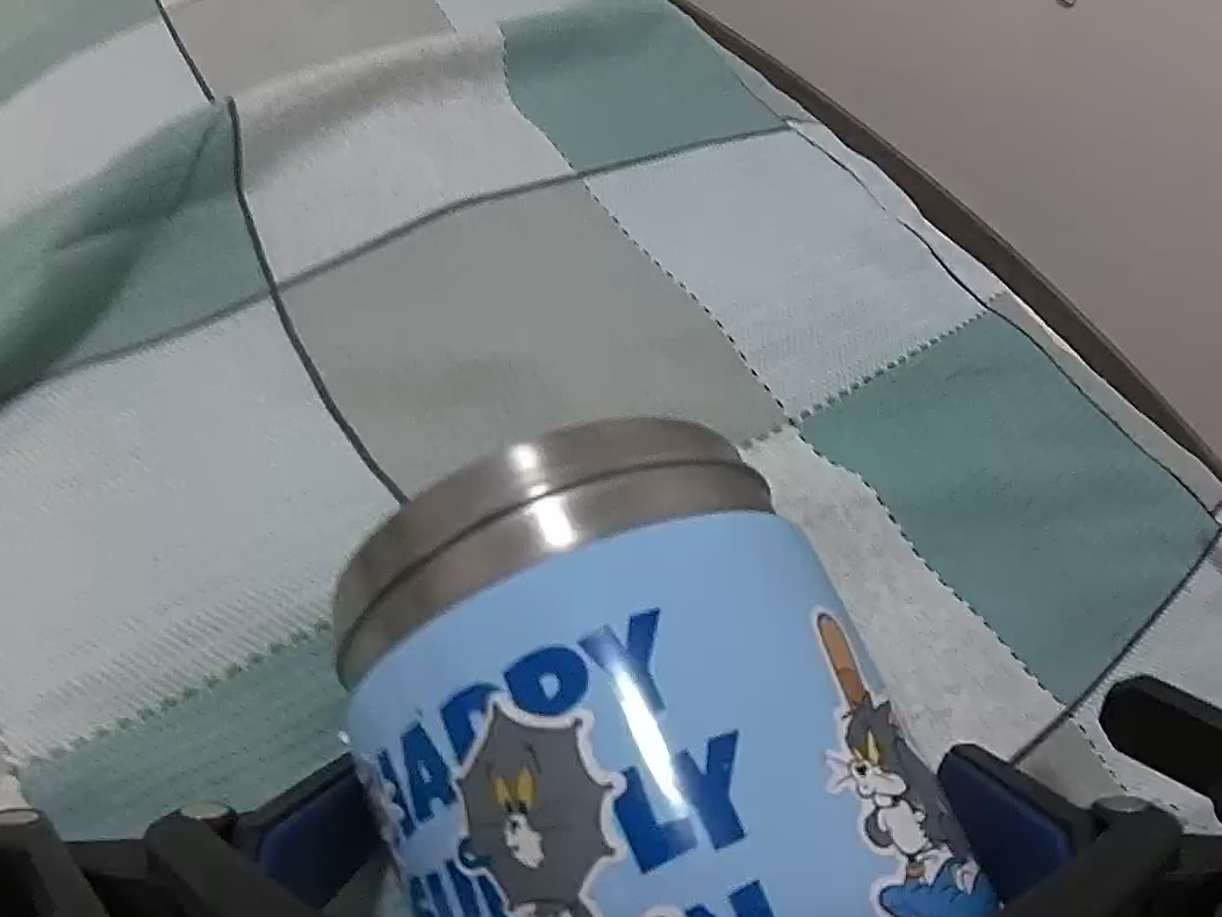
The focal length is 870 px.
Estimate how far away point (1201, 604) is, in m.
0.221
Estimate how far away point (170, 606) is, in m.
0.157
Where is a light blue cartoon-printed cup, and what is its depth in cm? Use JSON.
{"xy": [638, 764], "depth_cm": 9.3}
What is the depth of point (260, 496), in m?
0.176
